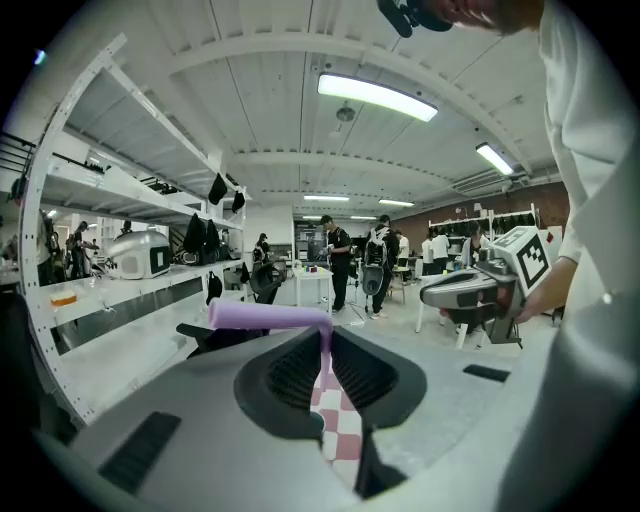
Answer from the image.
The distance from the camera to the surface at (228,213) is 4.40 metres.
The surface at (239,169) lies at roughly 2.56 metres from the camera.
A string stretched from the surface at (228,213) to the surface at (403,133) would measure 5.06 metres.
